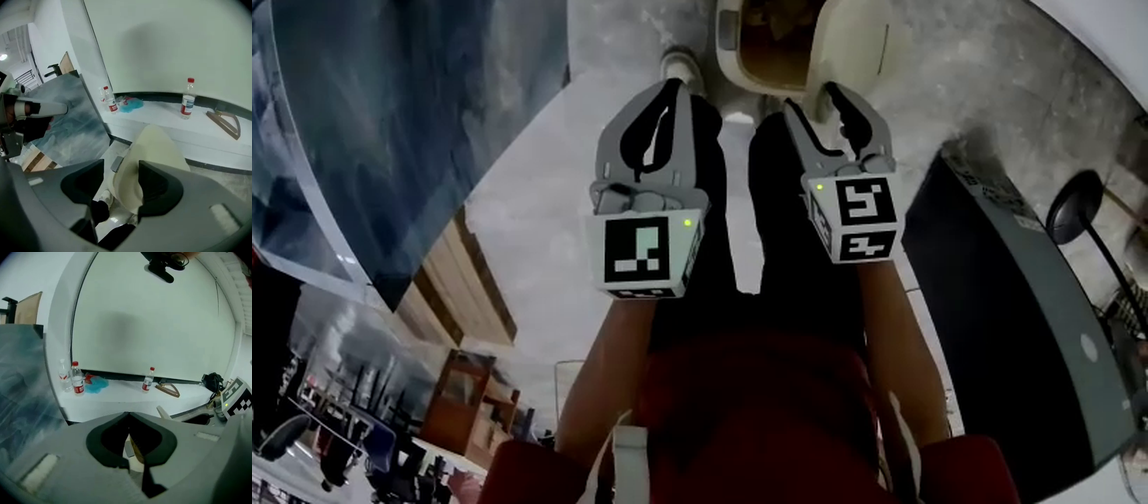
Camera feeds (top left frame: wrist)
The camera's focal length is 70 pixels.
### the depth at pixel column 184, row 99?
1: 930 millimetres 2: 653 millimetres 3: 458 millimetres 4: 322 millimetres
4

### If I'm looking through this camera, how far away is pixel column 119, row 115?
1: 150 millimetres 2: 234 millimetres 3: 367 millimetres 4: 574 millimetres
4

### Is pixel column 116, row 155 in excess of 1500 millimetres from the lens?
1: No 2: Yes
1

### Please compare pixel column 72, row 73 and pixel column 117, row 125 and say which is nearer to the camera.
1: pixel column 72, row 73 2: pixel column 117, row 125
1

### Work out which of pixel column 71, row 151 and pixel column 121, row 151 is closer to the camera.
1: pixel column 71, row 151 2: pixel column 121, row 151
1

